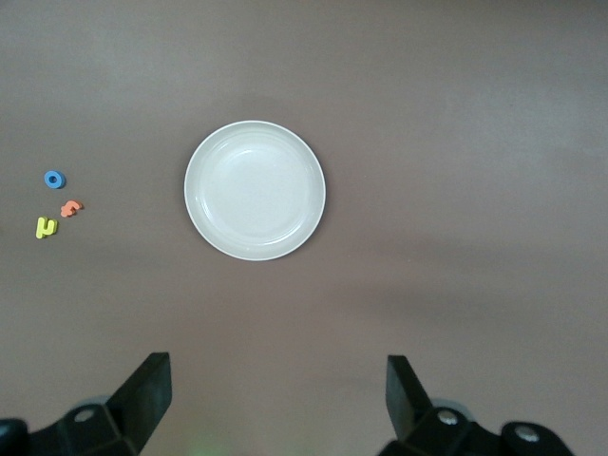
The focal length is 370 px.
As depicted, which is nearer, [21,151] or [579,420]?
[21,151]

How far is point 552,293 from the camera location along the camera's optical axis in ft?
1.89

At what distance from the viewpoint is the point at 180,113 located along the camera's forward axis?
516 mm

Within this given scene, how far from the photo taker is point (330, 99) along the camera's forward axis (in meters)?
0.51

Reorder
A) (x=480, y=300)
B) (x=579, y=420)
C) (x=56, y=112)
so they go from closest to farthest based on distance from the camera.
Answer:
(x=56, y=112) < (x=480, y=300) < (x=579, y=420)

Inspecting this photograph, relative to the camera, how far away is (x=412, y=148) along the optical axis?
0.53 m

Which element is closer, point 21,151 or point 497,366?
point 21,151

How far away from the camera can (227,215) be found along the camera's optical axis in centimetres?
54.3

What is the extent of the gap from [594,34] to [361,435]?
2.311ft

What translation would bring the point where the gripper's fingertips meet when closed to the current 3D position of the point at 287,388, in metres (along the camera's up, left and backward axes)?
(-0.206, 0.021, -0.451)

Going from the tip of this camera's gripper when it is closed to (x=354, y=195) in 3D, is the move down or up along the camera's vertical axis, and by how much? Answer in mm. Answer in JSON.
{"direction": "up", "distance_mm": 110}

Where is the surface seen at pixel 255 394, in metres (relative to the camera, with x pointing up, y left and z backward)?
(-0.279, 0.087, -0.618)

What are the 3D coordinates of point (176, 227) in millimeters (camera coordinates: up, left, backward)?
(3, 196, -553)

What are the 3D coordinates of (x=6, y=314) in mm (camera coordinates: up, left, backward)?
(-137, 481, -584)

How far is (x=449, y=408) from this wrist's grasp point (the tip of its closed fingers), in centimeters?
7.7

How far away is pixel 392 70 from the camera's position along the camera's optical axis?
1.656ft

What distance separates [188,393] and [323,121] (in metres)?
0.49

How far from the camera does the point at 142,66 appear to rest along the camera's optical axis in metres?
0.50

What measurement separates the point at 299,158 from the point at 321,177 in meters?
0.04

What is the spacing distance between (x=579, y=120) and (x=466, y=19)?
0.716 ft

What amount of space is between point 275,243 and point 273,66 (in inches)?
9.84

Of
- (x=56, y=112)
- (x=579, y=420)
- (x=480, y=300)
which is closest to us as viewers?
(x=56, y=112)

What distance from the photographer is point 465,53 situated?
500mm

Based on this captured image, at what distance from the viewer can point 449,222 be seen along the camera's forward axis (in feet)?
1.81

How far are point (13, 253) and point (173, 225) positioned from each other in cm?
25.4

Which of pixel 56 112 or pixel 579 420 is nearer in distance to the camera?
pixel 56 112

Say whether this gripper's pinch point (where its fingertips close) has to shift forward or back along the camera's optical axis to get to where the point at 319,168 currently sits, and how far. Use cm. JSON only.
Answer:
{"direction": "forward", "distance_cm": 34.6}
